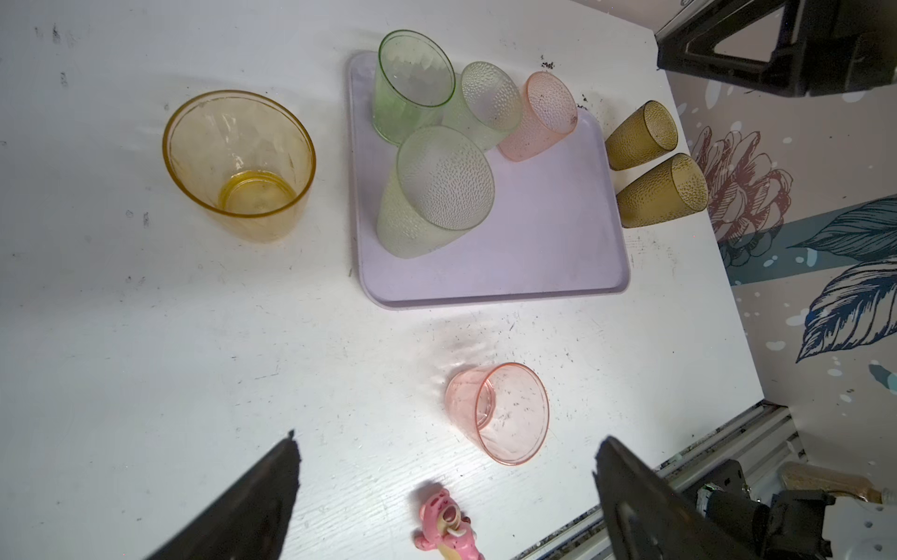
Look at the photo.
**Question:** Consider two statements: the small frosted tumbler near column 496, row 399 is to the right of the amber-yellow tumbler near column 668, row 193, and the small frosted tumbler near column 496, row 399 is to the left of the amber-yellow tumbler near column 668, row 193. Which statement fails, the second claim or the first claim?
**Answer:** The first claim.

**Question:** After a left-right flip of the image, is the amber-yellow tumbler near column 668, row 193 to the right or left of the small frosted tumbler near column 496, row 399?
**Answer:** Left.

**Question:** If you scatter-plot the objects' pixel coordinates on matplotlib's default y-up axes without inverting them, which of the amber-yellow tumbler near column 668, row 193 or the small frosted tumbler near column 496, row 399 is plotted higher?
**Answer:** The small frosted tumbler.

